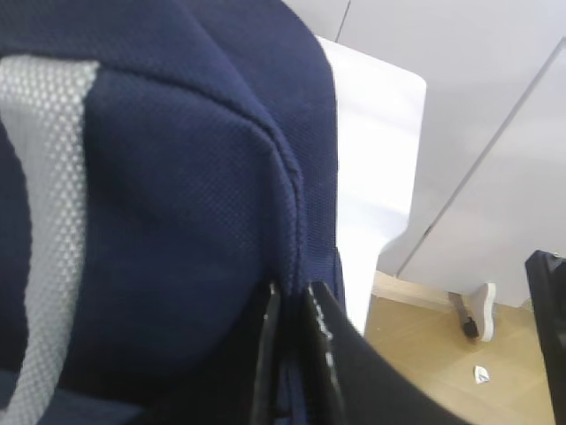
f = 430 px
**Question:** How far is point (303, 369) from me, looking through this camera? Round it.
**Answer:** 11 cm

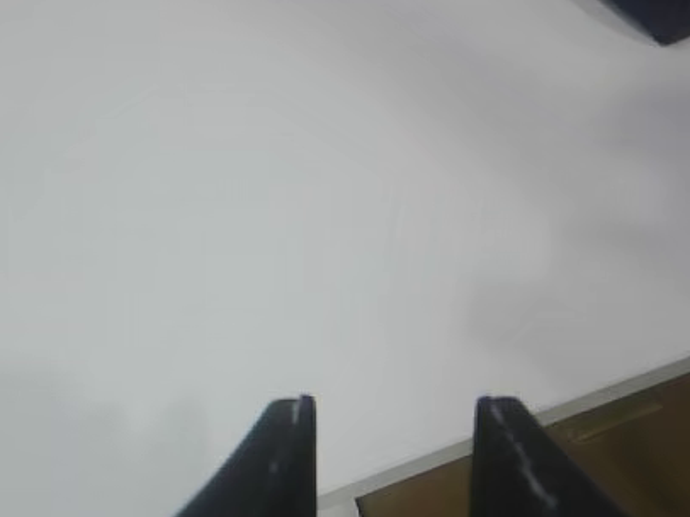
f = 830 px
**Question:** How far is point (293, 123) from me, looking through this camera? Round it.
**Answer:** 45 cm

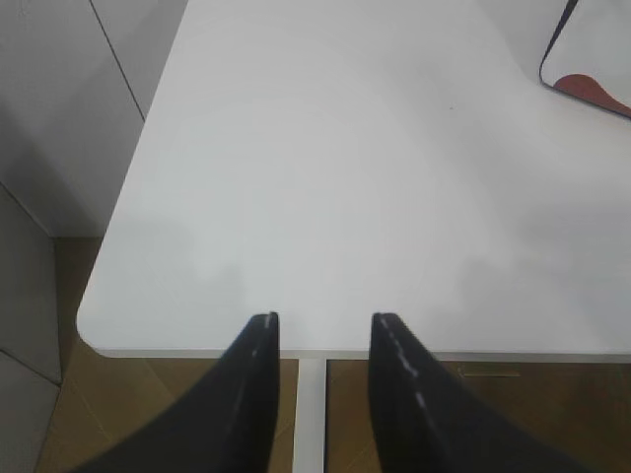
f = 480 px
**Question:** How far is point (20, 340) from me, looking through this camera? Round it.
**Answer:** 106 cm

